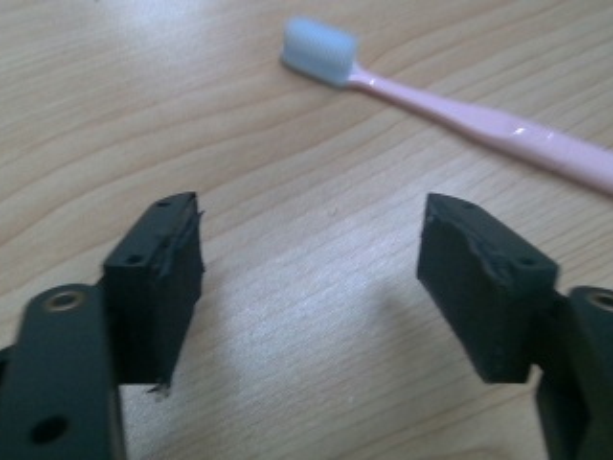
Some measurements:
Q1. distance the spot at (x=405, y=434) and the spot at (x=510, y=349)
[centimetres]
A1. Straight line: 4.0 cm.

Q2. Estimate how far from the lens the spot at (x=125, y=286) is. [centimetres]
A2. The spot at (x=125, y=286) sits about 6.9 cm away.

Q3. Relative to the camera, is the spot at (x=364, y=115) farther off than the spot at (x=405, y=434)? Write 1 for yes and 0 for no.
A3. 1

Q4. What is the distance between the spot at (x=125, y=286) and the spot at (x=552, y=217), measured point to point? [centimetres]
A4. approx 12.7 cm

